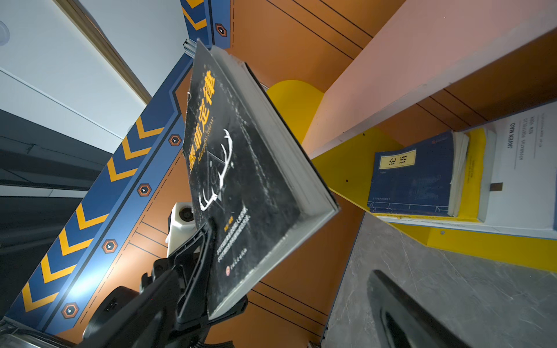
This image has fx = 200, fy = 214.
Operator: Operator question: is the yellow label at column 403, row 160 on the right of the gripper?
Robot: yes
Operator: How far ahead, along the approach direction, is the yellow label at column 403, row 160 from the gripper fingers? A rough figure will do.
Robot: about 314 mm
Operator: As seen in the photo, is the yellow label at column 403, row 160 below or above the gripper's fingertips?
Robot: above
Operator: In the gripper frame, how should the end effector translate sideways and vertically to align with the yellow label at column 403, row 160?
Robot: right by 284 mm, down by 84 mm
